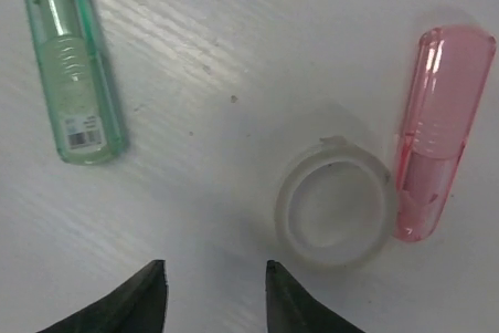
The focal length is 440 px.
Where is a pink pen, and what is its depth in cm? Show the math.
Position in the image: (456, 53)
Endpoints: (397, 237), (464, 25)
Span in the image = sqrt((464 - 397)^2 + (237 - 25)^2) = 222 px
Physical span: about 8.5 cm
Depth = focal length * physical span / span in the image = 440 * 8.5 / 222 = 16.8 cm
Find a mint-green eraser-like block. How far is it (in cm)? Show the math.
Position in the image: (68, 42)
Endpoints: (37, 63), (104, 48)
Span in the image = sqrt((104 - 37)^2 + (63 - 48)^2) = 69 px
Physical span: about 2.6 cm
Depth = focal length * physical span / span in the image = 440 * 2.6 / 69 = 16.6 cm
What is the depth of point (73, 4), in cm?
16.3
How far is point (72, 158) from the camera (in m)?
0.176
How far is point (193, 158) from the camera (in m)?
0.186
